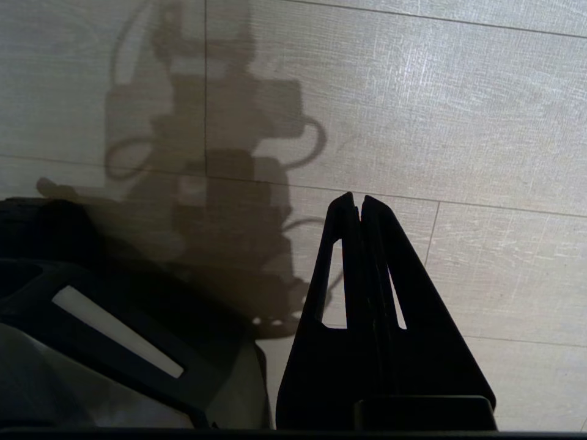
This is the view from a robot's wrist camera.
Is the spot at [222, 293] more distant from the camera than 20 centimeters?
Yes.

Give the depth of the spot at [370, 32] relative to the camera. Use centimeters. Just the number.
40

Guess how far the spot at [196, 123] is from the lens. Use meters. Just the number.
0.46

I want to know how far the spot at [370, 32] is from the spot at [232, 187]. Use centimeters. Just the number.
23

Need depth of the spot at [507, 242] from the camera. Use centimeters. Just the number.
48

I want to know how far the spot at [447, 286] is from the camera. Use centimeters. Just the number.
51

